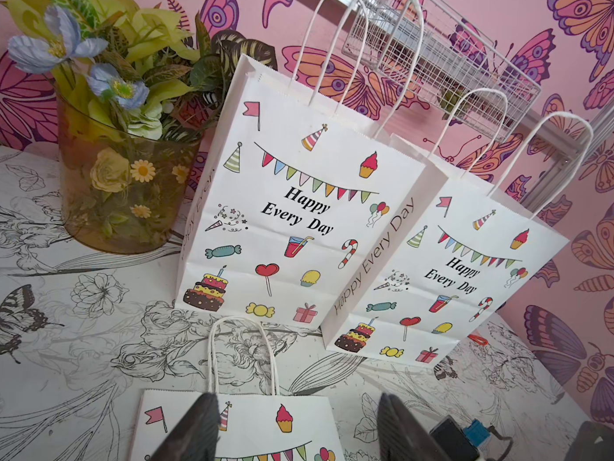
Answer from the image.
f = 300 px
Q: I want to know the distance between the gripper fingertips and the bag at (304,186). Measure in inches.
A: 9.5 inches
